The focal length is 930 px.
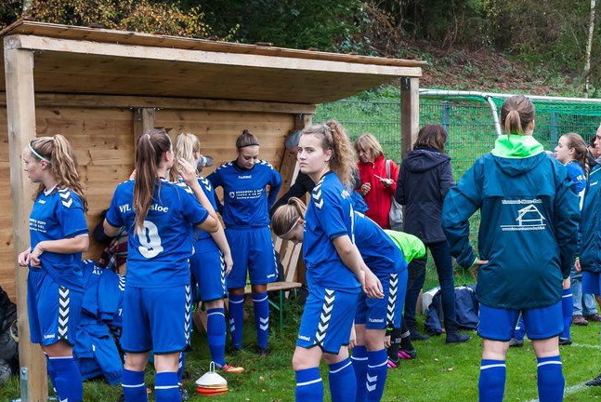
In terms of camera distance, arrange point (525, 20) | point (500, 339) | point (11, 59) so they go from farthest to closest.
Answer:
point (525, 20)
point (11, 59)
point (500, 339)

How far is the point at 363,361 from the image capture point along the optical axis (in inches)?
252

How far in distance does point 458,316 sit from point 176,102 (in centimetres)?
353

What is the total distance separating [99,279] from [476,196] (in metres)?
3.39

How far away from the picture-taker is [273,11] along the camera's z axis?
20.3 m

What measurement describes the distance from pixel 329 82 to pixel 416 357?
308 cm

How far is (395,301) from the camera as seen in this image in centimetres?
661

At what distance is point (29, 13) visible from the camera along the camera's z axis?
48.7 ft

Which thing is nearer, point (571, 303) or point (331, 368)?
point (331, 368)

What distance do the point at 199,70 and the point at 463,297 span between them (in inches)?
141

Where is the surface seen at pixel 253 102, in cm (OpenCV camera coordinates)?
(-50, -106, 1018)

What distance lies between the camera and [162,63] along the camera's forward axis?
759 cm

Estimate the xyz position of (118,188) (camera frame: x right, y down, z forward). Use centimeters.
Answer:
(-109, -7, 575)

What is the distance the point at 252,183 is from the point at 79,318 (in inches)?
91.9

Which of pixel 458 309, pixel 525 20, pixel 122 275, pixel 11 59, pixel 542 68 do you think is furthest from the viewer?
pixel 542 68

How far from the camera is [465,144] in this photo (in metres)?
11.7

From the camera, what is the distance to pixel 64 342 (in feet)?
19.8

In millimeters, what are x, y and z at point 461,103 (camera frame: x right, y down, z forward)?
(2034, -1230, 11624)

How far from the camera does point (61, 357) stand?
6100 mm

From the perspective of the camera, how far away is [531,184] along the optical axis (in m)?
5.40

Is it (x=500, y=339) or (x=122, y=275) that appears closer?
(x=500, y=339)

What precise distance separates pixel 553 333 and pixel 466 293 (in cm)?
418

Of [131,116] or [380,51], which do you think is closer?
[131,116]
